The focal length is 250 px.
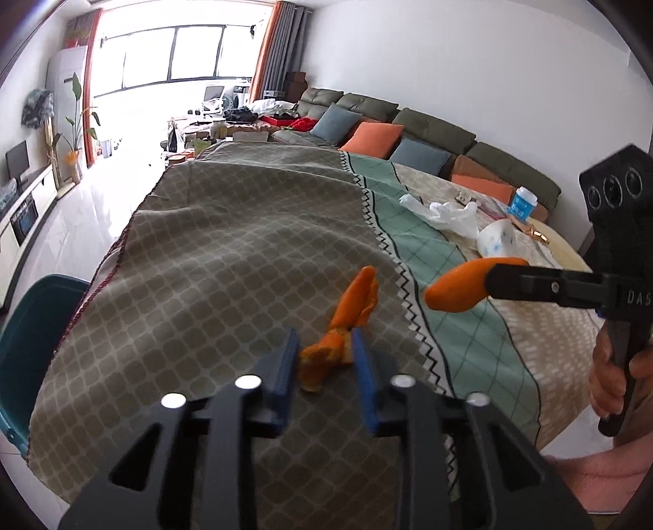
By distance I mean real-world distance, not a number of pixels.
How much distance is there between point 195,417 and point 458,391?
139mm

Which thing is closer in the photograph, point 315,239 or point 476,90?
point 315,239

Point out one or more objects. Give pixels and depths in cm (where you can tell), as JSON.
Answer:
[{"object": "orange peel", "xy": [347, 326]}, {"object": "teal chair", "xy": [29, 326]}, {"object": "cloth-covered table", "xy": [229, 253], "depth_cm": 15.8}, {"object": "blue-and-white tub", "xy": [523, 202], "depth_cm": 43.4}]

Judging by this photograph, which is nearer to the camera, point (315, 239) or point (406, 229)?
point (315, 239)

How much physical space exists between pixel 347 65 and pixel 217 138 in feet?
6.229

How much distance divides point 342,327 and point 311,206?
15.0cm

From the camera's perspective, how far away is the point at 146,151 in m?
2.338

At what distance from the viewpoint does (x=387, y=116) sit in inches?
71.84

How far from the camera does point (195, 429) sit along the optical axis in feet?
0.197

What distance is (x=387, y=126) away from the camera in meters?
1.630

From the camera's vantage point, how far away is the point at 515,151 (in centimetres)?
123.5

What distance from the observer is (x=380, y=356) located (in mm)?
96

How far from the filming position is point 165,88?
270.4cm

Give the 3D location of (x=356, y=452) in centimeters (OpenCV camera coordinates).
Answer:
(1.2, 7.9, 8.9)

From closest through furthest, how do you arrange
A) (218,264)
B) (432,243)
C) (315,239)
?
(218,264)
(315,239)
(432,243)

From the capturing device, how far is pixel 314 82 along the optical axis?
2652 millimetres

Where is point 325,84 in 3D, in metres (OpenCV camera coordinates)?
(-0.032, -2.337, 2.515)

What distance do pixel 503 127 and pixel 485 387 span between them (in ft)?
6.357
